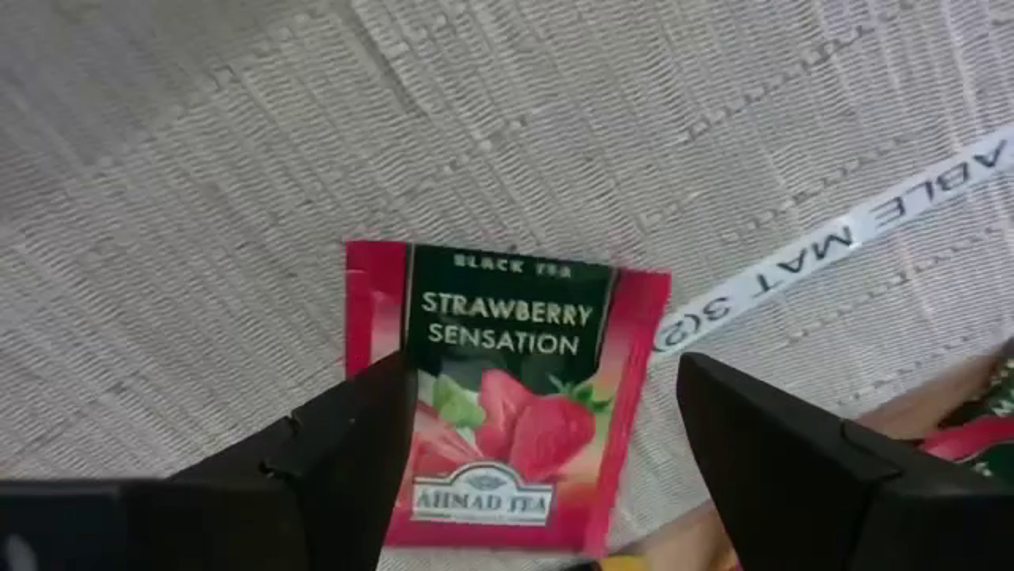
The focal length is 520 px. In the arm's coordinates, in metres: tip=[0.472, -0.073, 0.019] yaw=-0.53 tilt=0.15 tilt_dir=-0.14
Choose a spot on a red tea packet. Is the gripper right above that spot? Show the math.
Red tea packet: pixel (506, 395)
Going straight down, the gripper lands at: (551, 365)
Gap right in the picture ≈ -0.010 m
Gap up in the picture ≈ -0.008 m
Picture right, in the arm's axes = (cos(yaw), sin(yaw)) = (cos(-0.53), sin(-0.53)) = (0.863, -0.506)
Picture up, in the arm's axes = (-sin(yaw), cos(yaw)) = (0.506, 0.863)
Move = gap right × picture right + gap up × picture up = -0.010 × (0.863, -0.506) + (-0.008) × (0.506, 0.863) = (-0.013, -0.002) m
Target = tip + move = (0.472, -0.073) + (-0.013, -0.002) = (0.459, -0.075) m
Length of the move = √((-0.013)² + (-0.002)²) = 0.013 m
Lined up (within 0.02 m)? 0.013 < 0.02, so yes
